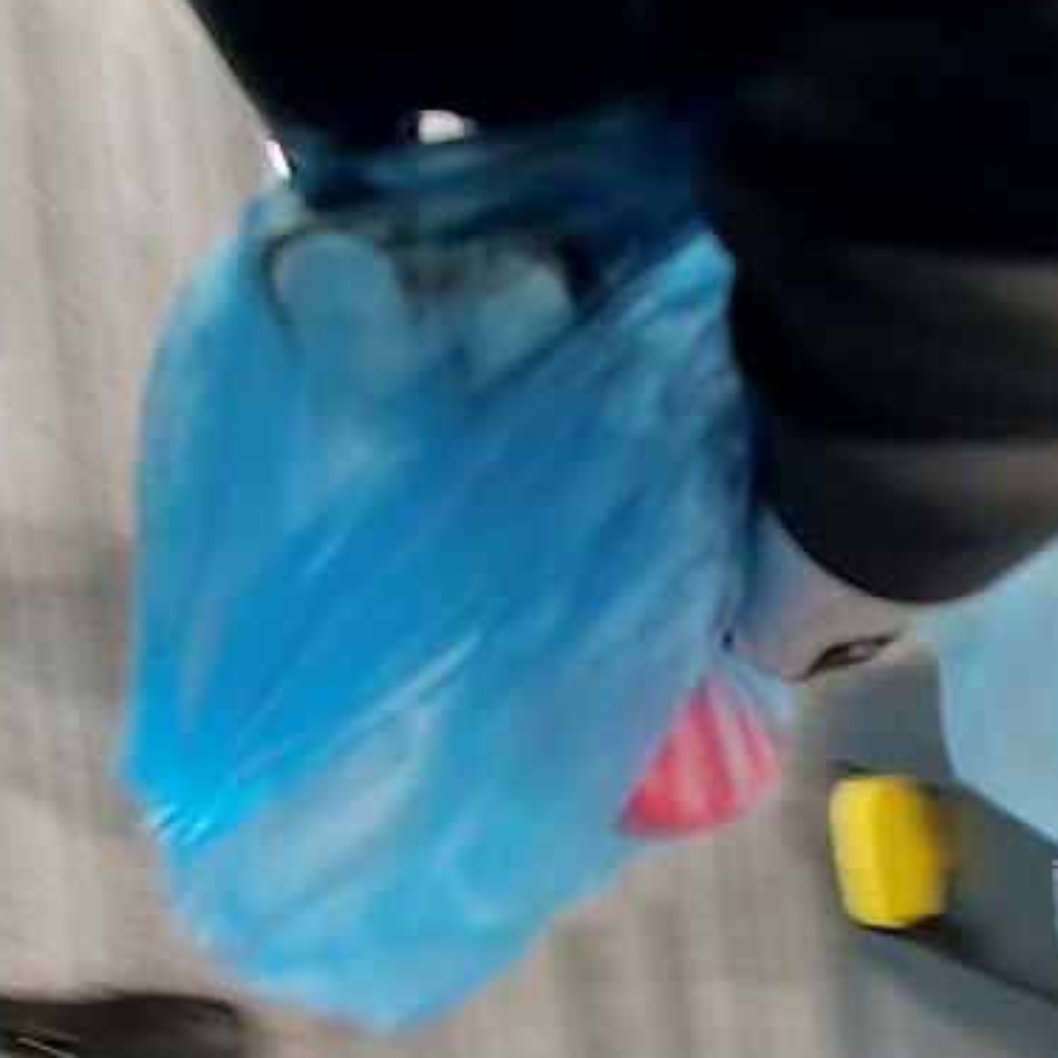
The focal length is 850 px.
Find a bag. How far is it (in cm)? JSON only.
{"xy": [445, 437], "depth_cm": 8.1}
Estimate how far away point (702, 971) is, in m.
0.702
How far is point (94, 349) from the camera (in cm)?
55.6
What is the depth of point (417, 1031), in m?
0.605
